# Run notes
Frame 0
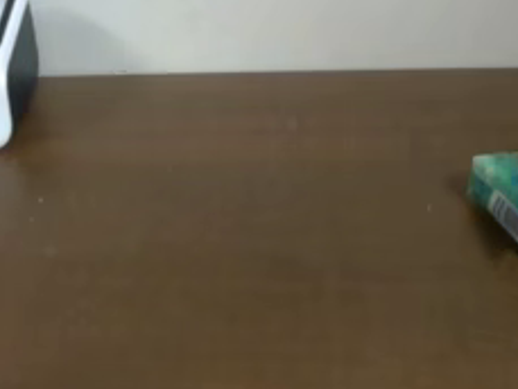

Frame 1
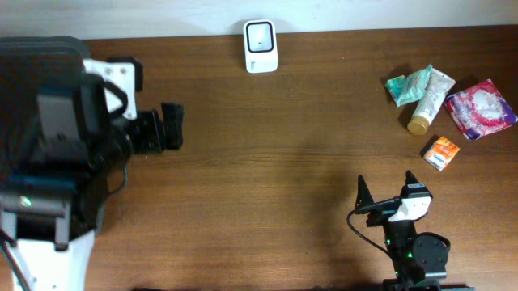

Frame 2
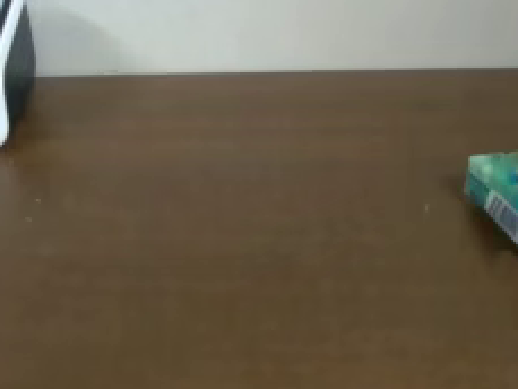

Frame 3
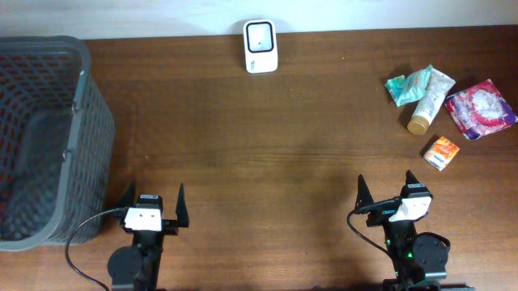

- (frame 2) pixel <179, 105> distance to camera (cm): 58.2
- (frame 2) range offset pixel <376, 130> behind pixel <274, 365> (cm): 19.1
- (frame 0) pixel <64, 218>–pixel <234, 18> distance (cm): 24.7
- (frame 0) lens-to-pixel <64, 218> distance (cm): 45.1
